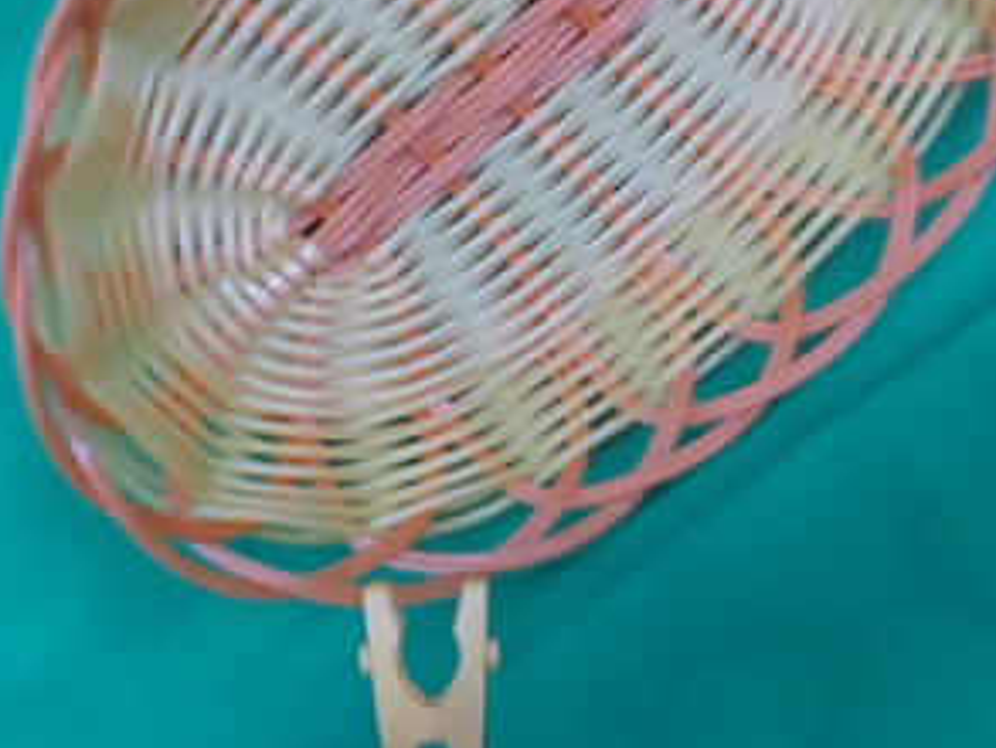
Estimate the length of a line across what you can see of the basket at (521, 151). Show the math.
True size ≈ 17.6 cm
Edges: (5, 207), (973, 207)
Size in the image = 973 − 5 = 968 px
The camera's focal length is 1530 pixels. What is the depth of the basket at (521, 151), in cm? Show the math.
Distance = focal length × true size ÷ size in the image = 1530 × 17.6 ÷ 968 = 27.8 cm
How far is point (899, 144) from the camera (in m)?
0.298
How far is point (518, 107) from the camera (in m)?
0.293
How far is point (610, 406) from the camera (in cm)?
30.1
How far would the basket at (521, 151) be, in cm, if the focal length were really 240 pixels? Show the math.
Distance = focal length × true size ÷ size in the image = 240 × 17.6 ÷ 968 = 4.4 cm
